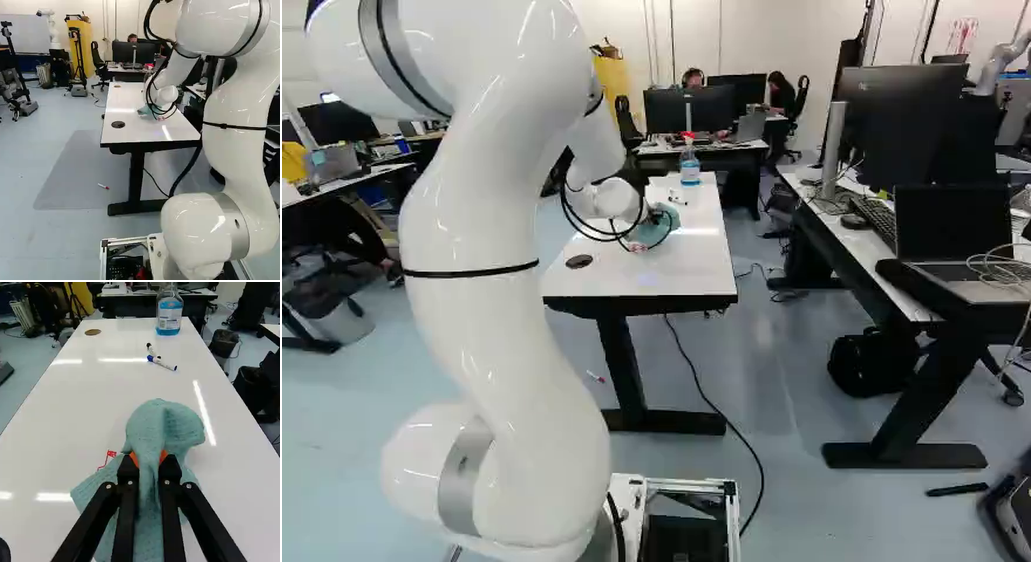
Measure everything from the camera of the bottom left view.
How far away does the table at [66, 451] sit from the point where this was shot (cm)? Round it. 29
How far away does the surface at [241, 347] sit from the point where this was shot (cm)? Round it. 228
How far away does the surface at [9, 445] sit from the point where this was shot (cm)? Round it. 30
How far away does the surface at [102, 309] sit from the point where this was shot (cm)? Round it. 230
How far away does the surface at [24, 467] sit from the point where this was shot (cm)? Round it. 27
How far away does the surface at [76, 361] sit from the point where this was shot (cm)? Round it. 52
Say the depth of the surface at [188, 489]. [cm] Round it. 12
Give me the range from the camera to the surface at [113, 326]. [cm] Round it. 75
